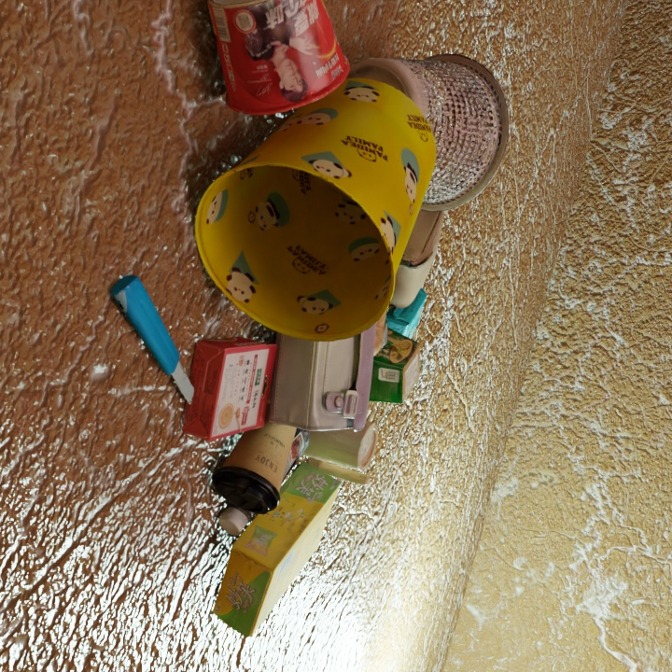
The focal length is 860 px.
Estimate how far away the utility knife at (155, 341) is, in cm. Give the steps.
Edges: (119, 279), (194, 391)
Real size across the view ~ 14.4 cm
Apparent size = sqrt((194 - 119)**2 + (391 - 279)**2) = 135 px
Distance from the camera = focal length * real size / apparent size = 860 * 14.4 / 135 = 91.7 cm
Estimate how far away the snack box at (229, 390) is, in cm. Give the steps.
Edges: (229, 339), (213, 441)
Real size across the view ~ 12.6 cm
Apparent size = sqrt((229 - 213)**2 + (441 - 339)**2) = 103 px
Distance from the camera = focal length * real size / apparent size = 860 * 12.6 / 103 = 105.2 cm
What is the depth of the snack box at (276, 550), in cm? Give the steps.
Edges: (327, 474), (220, 619)
Real size across the view ~ 26.0 cm
Apparent size = sqrt((327 - 220)**2 + (619 - 474)**2) = 180 px
Distance from the camera = focal length * real size / apparent size = 860 * 26.0 / 180 = 124.2 cm
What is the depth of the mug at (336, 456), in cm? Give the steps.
Edges: (304, 451), (374, 451)
Real size across the view ~ 11.2 cm
Apparent size = 374 - 304 = 70 px
Distance from the camera = focal length * real size / apparent size = 860 * 11.2 / 70 = 137.6 cm
